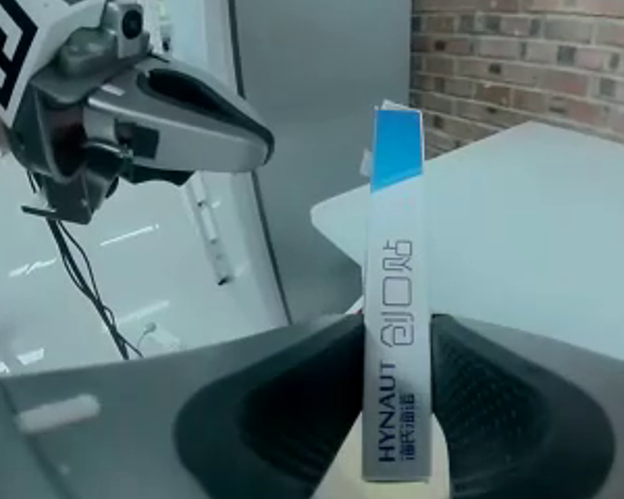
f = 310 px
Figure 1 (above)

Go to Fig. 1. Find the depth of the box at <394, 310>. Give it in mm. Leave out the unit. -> 111
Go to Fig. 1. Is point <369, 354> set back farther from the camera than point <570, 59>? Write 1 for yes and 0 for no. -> 0
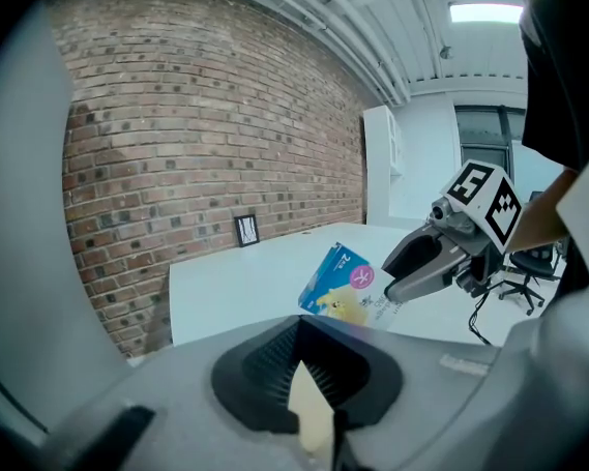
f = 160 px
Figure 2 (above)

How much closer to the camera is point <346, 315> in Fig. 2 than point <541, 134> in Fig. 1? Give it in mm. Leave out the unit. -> 337
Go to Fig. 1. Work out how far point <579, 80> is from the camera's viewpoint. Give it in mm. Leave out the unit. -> 434
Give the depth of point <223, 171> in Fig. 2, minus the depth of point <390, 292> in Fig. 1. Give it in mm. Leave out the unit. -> 553
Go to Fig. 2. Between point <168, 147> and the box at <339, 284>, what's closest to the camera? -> box at <339, 284>
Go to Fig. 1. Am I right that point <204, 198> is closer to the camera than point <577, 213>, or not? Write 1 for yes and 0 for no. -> 0
